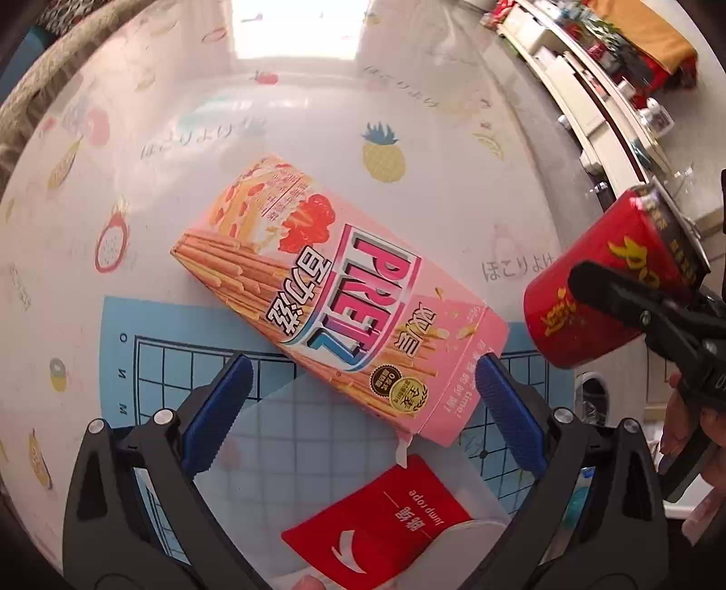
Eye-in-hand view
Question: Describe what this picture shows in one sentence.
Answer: A pink PRETZ snack box lies on a fruit-patterned table and a blue grid mat between the jaws of a gripper, with a red packet near the bottom and a red can held by another gripper on the right.

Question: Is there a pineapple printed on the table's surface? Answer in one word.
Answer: Yes

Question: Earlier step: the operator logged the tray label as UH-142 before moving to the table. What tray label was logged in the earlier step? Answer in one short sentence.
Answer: The tray label logged was UH-142.

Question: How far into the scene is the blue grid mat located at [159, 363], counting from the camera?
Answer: About 113 millimeters

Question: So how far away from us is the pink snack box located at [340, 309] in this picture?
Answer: About 120 millimeters

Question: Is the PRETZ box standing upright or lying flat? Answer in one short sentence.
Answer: The PRETZ box is lying flat.

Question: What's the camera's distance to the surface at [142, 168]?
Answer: About 134 millimeters

